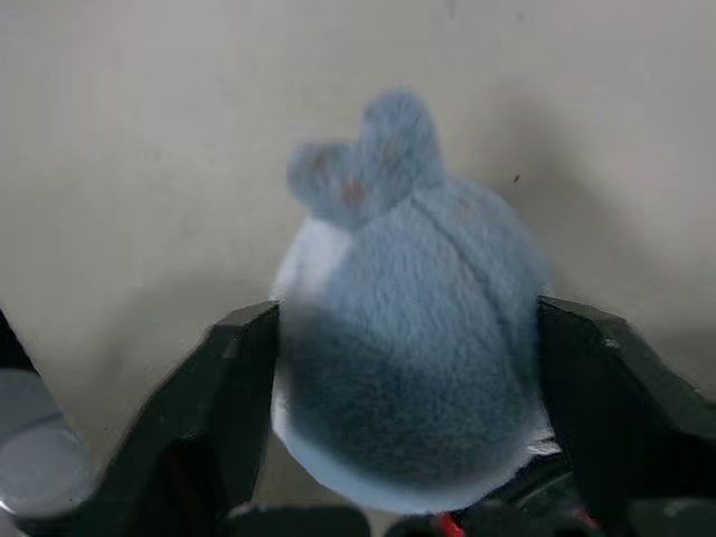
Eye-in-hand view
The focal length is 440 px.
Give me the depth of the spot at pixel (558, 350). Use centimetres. 8.2cm
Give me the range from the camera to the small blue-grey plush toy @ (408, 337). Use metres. 0.083m
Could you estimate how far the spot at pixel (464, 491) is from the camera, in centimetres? 8.5cm
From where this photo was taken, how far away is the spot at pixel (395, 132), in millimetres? 91mm
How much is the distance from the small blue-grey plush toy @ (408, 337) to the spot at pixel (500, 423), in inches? 1.0in
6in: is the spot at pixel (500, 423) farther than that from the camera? nope
